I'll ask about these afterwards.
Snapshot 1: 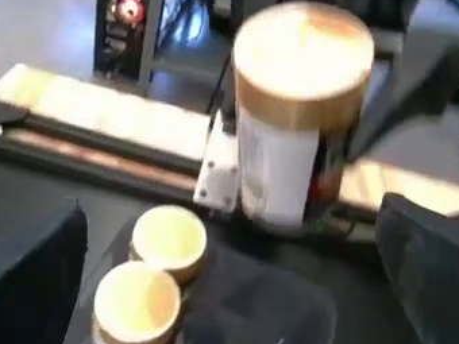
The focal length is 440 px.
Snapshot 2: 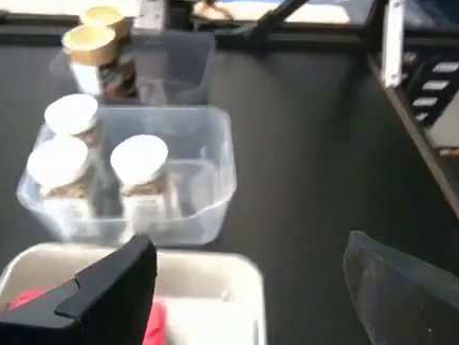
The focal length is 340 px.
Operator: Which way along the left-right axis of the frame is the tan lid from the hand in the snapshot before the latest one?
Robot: right
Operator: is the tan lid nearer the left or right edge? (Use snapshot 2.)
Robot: left
